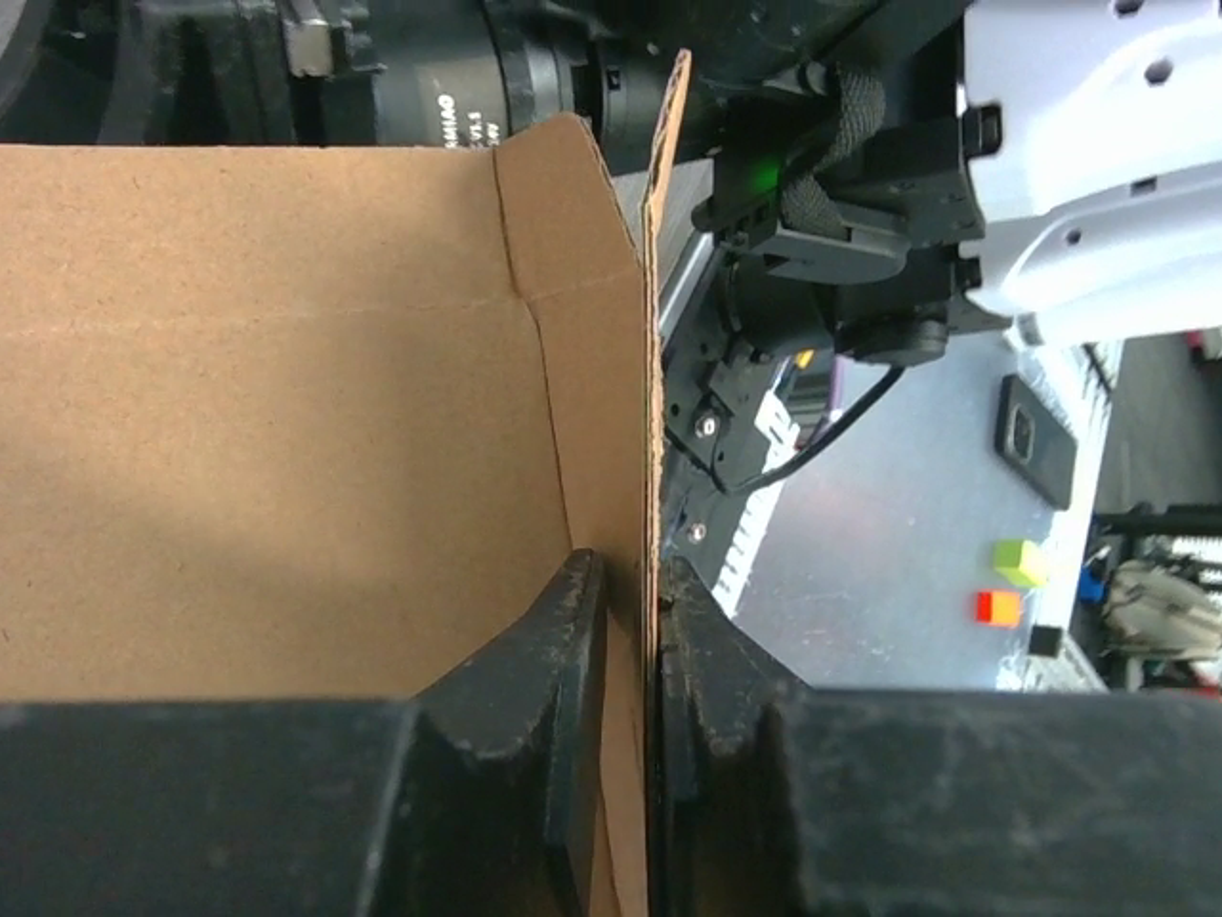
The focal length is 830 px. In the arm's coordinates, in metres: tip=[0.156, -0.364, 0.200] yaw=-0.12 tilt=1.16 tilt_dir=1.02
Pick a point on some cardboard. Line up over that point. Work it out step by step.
Cardboard: pixel (241, 425)
Going straight down, the gripper lands at: (245, 558)
Offset right in the image ~ -0.060 m
Offset up in the image ~ 0.021 m
Image right, in the arm's axes = (cos(yaw), sin(yaw)) = (cos(-0.12), sin(-0.12)) = (0.993, -0.120)
Image up, in the arm's axes = (-sin(yaw), cos(yaw)) = (0.120, 0.993)
Move = offset right * image right + offset up * image up = -0.060 * (0.993, -0.120) + 0.021 * (0.120, 0.993) = (-0.057, 0.028) m
New position = tip + move = (0.156, -0.364) + (-0.057, 0.028) = (0.099, -0.336) m
Length of the move = sqrt((-0.057)**2 + 0.028**2) = 0.064 m
Lined up before moving (within 0.02 m)? 0.064 >= 0.02, so no
